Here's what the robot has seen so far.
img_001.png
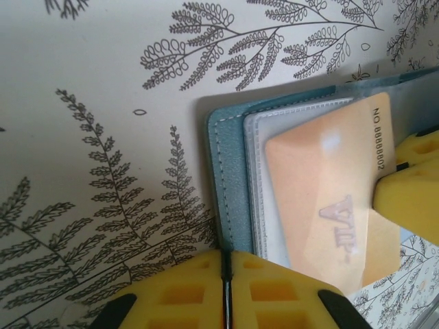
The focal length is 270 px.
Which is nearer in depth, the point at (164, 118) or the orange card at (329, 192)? the point at (164, 118)
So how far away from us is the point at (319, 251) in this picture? ~106 mm
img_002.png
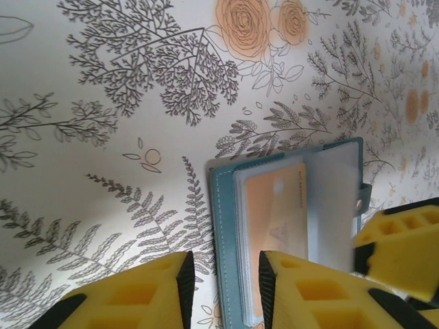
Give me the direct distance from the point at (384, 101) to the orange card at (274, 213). ~186 mm
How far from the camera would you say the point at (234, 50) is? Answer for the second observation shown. ~143 mm
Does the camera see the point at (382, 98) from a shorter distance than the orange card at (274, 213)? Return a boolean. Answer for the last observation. false
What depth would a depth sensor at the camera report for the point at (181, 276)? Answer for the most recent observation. ~72 mm
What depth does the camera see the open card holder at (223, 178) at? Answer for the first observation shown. ~83 mm
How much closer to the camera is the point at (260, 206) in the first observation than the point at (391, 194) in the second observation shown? 204 mm
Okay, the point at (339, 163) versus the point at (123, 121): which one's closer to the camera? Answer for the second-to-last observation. the point at (123, 121)
